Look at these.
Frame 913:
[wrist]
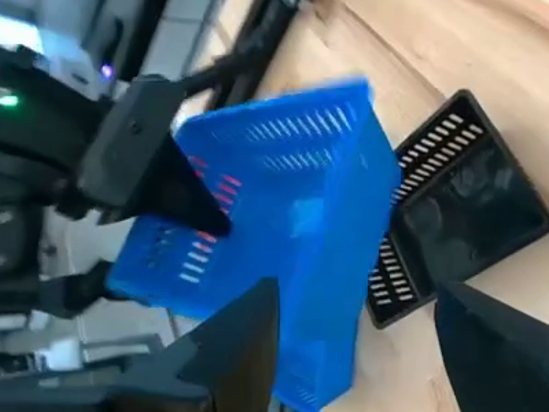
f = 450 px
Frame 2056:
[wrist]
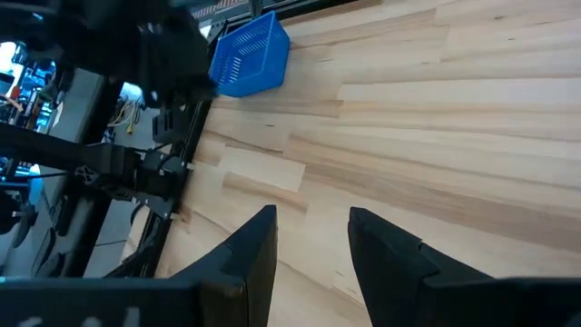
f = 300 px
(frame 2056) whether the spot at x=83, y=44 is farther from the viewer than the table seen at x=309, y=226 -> no
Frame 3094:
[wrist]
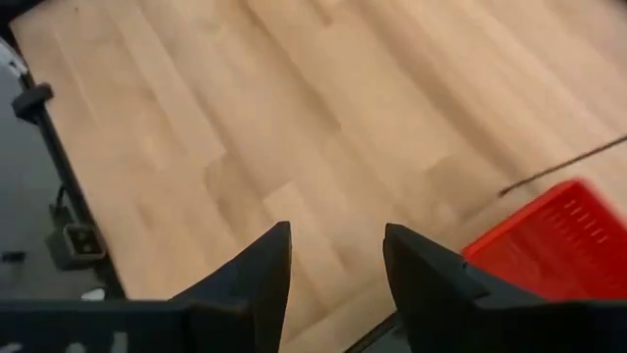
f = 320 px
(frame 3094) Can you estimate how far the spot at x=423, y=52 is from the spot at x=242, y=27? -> 26cm
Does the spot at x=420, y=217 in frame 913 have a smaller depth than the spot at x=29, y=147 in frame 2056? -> yes
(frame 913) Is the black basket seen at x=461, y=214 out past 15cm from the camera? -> yes
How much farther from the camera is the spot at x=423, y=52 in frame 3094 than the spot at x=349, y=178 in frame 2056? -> 6cm
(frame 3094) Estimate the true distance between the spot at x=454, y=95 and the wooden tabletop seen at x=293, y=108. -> 21cm
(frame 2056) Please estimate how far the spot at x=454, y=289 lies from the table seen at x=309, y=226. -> 34cm
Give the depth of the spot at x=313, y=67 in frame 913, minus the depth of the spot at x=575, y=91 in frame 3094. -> 13cm
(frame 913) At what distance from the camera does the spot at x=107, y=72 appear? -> 95cm
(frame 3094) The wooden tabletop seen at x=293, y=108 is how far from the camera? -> 42cm
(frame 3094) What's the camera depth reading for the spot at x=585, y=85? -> 39cm
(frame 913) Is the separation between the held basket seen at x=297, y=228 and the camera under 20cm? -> no
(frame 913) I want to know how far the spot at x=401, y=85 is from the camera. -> 40cm
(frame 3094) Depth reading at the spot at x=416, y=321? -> 8cm
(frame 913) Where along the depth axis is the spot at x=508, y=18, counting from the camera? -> 32cm
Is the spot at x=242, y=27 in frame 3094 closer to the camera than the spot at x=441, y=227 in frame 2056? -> no
